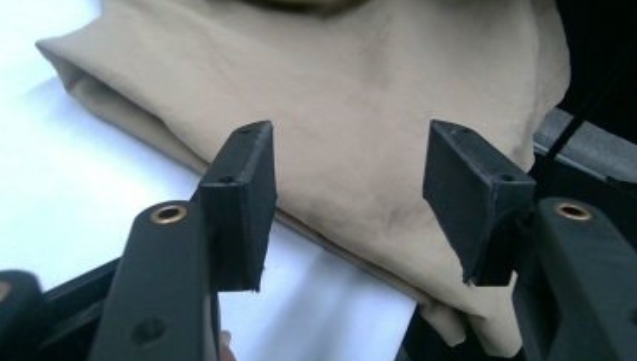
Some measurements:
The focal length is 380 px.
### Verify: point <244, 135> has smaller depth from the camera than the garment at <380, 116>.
Yes

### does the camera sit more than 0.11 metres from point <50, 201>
Yes

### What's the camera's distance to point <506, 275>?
0.082 metres

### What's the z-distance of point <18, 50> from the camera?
0.176 metres

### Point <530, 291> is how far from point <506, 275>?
0.010 metres

